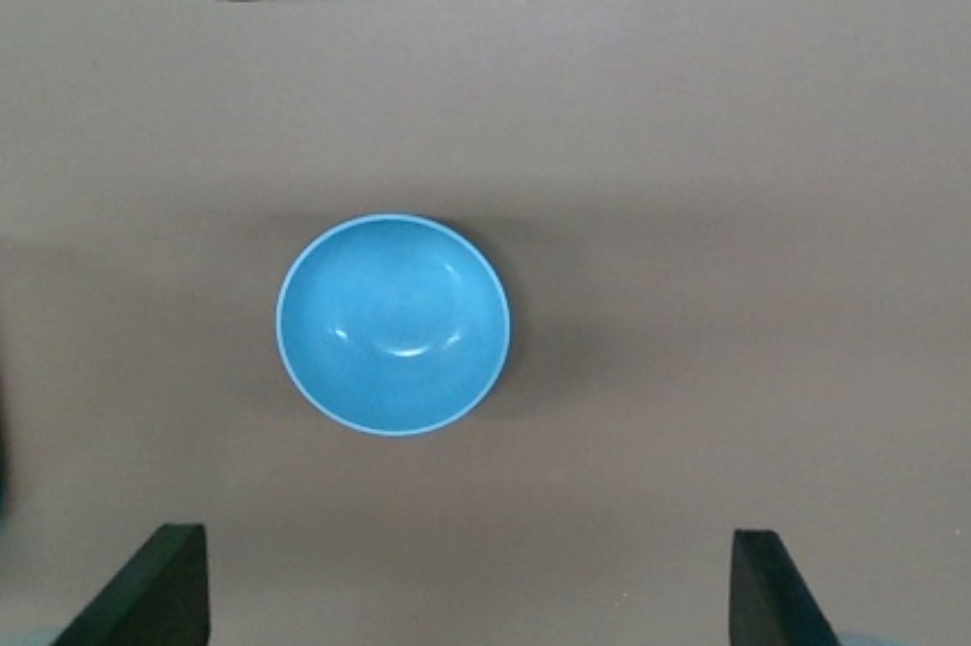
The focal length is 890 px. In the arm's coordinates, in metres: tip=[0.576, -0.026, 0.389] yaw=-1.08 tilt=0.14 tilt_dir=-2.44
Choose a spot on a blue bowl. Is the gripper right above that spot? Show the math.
Blue bowl: at (394, 311)
Spot straight below the gripper: (494, 173)
Offset right in the image ~ -0.066 m
Offset up in the image ~ -0.086 m
Image right, in the arm's axes = (cos(yaw), sin(yaw)) = (cos(-1.08), sin(-1.08)) = (0.471, -0.882)
Image up, in the arm's axes = (-sin(yaw), cos(yaw)) = (0.882, 0.471)
Move = offset right * image right + offset up * image up = -0.066 * (0.471, -0.882) + (-0.086) * (0.882, 0.471) = (-0.107, 0.018) m
New position = tip + move = (0.576, -0.026) + (-0.107, 0.018) = (0.469, -0.008) m
Length of the move = sqrt((-0.107)**2 + 0.018**2) = 0.109 m
Lined up (within 0.02 m)? 0.109 >= 0.02, so no
